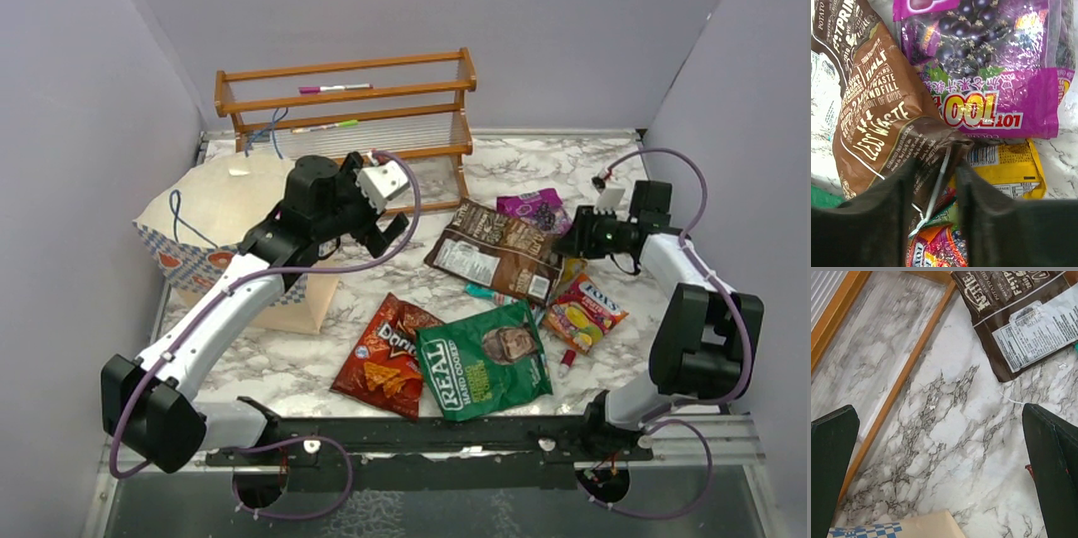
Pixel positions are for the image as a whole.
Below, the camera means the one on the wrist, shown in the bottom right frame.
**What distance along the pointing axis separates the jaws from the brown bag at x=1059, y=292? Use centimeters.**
The along-axis distance from the fingertips to the brown bag at x=1059, y=292 works out to 23.6 cm.

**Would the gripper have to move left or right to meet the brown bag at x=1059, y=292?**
To bring the tool in line with the brown bag at x=1059, y=292, nudge it right.

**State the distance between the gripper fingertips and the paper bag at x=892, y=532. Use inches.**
Distance from the claw tips to the paper bag at x=892, y=532 is estimated at 7.5 in.

